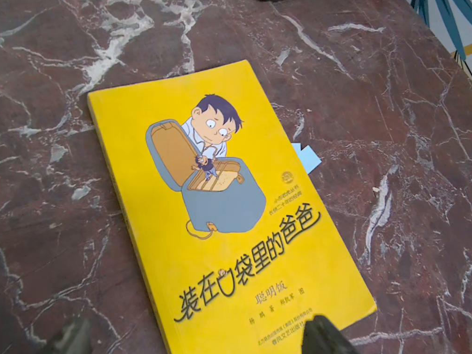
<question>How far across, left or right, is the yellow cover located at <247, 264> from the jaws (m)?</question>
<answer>Right 0.036 m.</answer>
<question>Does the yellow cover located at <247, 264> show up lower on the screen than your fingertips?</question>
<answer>No.</answer>
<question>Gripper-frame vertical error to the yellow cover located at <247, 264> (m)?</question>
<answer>Down 0.077 m.</answer>
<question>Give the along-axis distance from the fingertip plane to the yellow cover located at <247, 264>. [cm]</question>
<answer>About 10.0 cm.</answer>
